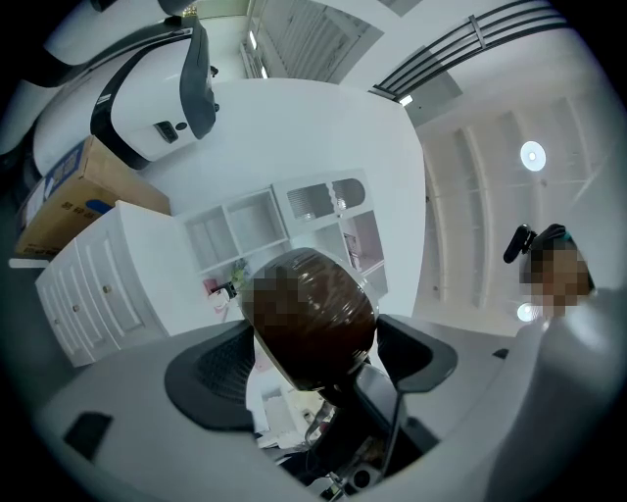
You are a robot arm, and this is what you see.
lens-to-point x=291, y=182 distance: 74.3 cm
distance from camera to point x=373, y=187: 132.2 cm
distant one of point x=291, y=184, point x=305, y=335: point x=291, y=184
camera range to point x=233, y=252: 86.4 cm
3D dist point x=305, y=335 to point x=410, y=217: 199.4 cm
depth to point x=410, y=217: 161.8 cm
dist point x=422, y=197 to point x=291, y=182: 197.3 cm
point x=422, y=197 camera depth: 176.0 cm
